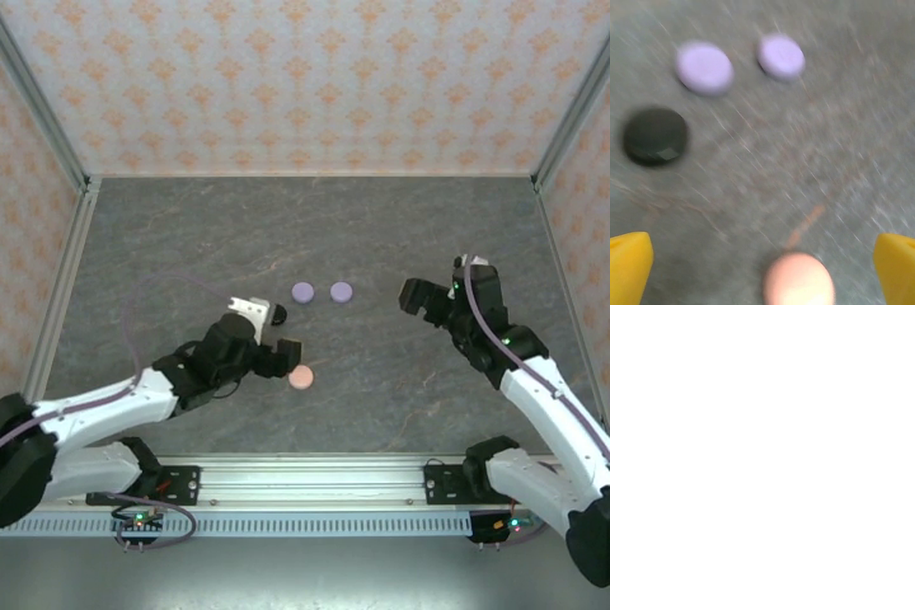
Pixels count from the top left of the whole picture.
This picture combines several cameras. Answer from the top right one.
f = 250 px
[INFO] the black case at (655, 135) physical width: 4.4 cm.
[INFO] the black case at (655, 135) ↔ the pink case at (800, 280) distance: 14.2 cm.
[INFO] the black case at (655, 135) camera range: 17.8 cm.
